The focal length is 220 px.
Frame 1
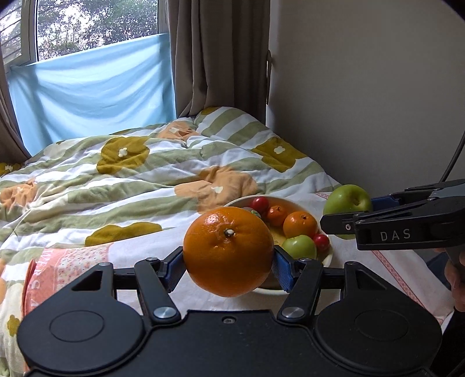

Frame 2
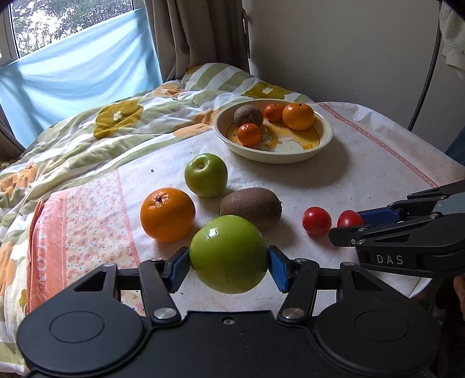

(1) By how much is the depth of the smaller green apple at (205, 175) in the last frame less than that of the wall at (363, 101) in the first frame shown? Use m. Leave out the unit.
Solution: 0.474
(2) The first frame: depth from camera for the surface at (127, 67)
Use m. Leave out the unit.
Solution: 1.068
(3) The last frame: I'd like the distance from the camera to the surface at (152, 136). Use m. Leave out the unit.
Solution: 0.743
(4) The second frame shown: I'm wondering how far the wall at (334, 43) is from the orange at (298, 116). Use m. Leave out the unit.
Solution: 0.777
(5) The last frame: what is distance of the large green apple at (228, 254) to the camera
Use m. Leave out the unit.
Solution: 0.123
